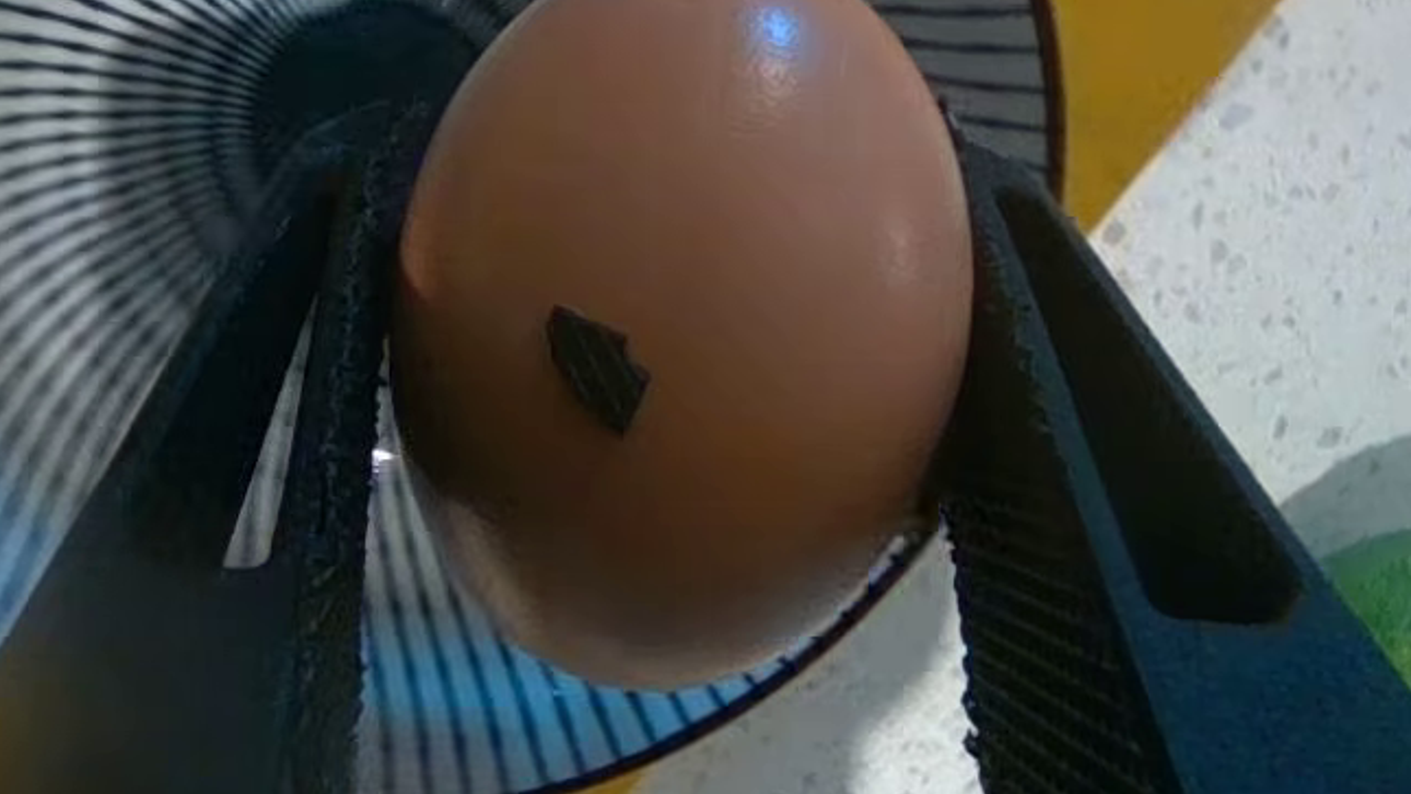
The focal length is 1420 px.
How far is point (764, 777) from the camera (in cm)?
22.7
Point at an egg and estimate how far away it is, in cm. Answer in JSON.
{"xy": [687, 252], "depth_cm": 8.8}
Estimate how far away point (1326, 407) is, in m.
0.235
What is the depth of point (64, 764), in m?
0.069
